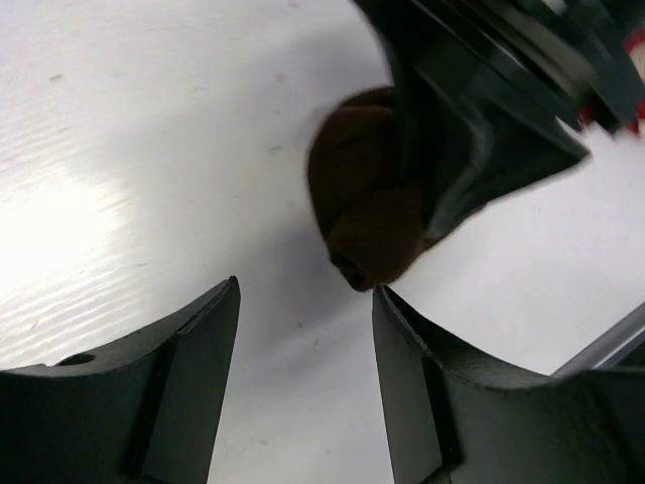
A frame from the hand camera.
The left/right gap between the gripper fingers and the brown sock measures 3 cm to the right.
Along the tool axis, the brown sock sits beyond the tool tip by 5 cm.
